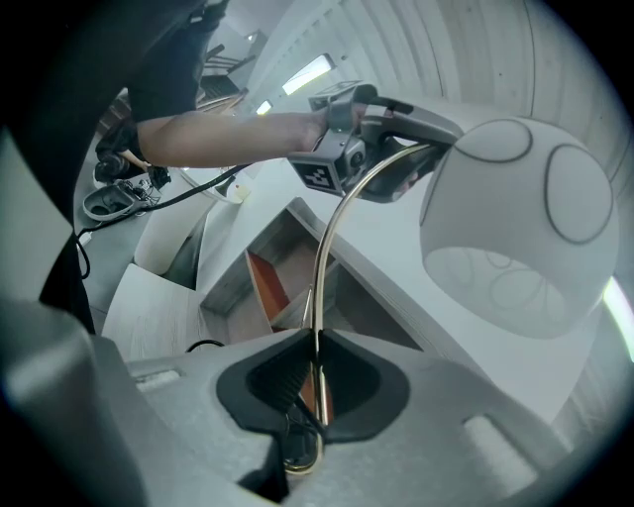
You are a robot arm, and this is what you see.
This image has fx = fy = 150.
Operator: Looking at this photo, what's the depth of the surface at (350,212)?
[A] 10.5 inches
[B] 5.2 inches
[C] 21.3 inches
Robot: [C]
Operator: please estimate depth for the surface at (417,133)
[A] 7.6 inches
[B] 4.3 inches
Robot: [B]
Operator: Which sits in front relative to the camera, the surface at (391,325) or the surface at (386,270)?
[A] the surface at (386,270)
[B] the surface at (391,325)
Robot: [B]
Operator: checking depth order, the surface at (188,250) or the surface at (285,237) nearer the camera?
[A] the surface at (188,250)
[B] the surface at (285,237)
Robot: [B]
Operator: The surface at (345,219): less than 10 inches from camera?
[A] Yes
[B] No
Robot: [B]
